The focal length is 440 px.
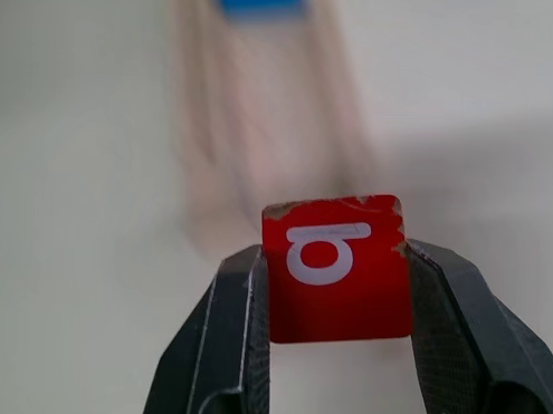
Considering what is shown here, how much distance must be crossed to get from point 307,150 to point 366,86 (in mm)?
31

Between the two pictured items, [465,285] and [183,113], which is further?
[183,113]

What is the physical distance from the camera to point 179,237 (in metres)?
0.128

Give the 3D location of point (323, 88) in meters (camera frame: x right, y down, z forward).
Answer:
(0.015, -0.039, 0.145)

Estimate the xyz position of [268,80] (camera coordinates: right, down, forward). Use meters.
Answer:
(-0.002, -0.041, 0.146)

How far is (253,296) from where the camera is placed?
2.99 inches

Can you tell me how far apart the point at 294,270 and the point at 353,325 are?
0.017 metres

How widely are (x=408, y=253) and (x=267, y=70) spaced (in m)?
0.083

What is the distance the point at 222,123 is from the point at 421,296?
85 mm

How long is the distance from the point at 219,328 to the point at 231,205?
68mm

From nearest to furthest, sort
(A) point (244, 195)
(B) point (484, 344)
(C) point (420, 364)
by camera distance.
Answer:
(B) point (484, 344)
(C) point (420, 364)
(A) point (244, 195)

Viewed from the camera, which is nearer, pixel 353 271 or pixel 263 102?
pixel 353 271

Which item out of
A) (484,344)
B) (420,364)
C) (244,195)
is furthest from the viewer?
(244,195)

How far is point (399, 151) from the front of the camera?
0.450ft

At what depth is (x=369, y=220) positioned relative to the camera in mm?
97

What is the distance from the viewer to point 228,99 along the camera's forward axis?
14.3 cm

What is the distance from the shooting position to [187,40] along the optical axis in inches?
5.92

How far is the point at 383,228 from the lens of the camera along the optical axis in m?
0.097

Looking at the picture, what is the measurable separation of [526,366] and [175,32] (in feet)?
0.463

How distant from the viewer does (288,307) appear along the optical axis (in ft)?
0.311

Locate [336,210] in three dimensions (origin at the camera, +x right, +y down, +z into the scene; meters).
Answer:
(0.014, 0.001, 0.099)

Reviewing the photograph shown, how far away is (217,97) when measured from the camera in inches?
5.66

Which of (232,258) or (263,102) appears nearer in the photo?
(232,258)
